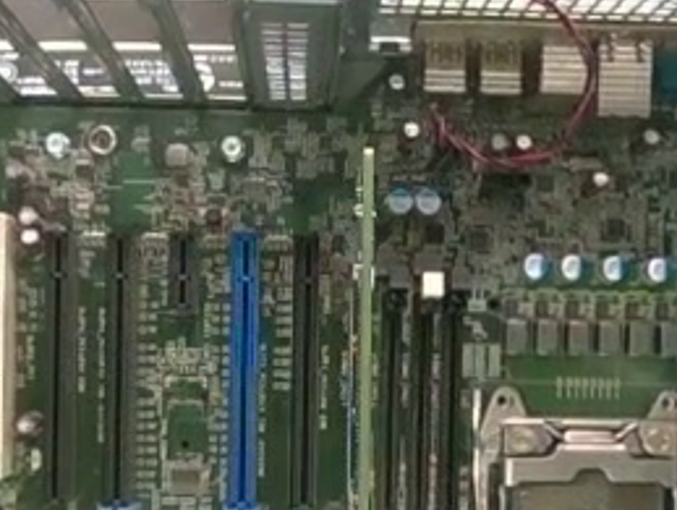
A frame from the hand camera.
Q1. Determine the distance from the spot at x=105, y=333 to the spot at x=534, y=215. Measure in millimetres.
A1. 148 millimetres

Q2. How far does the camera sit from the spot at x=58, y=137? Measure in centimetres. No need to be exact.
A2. 35 centimetres

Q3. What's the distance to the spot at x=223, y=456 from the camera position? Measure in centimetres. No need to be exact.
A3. 34 centimetres

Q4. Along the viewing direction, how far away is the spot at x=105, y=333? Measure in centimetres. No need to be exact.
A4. 34 centimetres

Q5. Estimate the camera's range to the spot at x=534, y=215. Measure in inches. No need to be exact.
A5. 14 inches

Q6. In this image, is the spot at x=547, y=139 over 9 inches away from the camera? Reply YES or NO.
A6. YES

